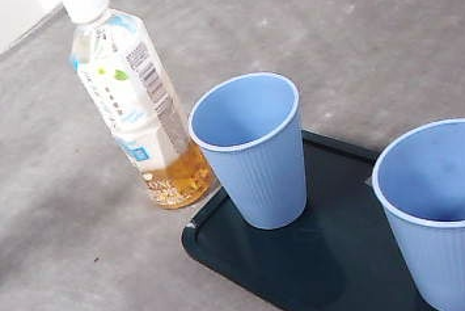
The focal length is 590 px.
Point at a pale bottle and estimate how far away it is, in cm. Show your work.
Position in the image: (131, 101)
Endpoints: (98, 111), (169, 78)
Size in the image = sqrt((169 - 98)^2 + (111 - 78)^2) = 78 px
Actual size: about 6.6 cm
Depth = focal length * actual size / size in the image = 590 * 6.6 / 78 = 49.9 cm
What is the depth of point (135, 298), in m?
0.497
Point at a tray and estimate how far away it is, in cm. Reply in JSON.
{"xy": [328, 284], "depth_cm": 43.5}
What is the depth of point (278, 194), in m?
0.455
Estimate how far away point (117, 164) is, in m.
0.625
